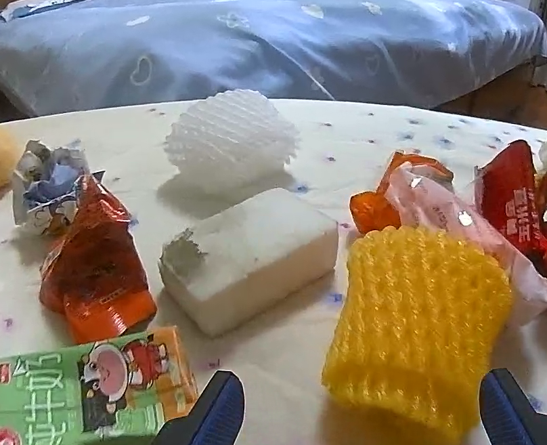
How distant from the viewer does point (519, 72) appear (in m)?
1.420

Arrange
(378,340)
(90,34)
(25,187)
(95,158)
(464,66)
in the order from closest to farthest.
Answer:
(378,340)
(25,187)
(95,158)
(90,34)
(464,66)

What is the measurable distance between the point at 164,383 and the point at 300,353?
0.069m

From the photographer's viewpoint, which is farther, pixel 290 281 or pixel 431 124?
pixel 431 124

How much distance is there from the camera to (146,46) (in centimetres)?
51.7

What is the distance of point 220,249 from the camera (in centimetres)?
20.3

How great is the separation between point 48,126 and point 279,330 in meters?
0.389

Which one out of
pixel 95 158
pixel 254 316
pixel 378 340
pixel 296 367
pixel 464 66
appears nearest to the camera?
pixel 378 340

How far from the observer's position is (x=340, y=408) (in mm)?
164

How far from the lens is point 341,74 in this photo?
2.145 ft

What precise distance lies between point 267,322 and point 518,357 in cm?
12.9

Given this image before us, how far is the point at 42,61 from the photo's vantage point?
0.755 m

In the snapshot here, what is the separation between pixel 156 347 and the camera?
160 millimetres

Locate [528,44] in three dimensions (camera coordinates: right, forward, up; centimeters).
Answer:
(92.4, 128.6, 72.2)

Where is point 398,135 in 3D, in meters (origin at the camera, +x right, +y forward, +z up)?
(0.109, 0.360, 0.080)

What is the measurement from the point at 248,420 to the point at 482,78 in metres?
1.232

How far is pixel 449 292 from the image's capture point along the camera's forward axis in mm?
147

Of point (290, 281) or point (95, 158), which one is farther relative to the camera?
point (95, 158)

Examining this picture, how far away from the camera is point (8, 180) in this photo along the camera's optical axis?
337mm

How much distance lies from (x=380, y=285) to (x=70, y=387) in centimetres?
13.1

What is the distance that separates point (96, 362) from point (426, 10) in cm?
96.9

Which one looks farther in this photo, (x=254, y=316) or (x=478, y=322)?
(x=254, y=316)

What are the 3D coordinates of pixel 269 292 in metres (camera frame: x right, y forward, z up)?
(-0.002, 0.203, -0.034)
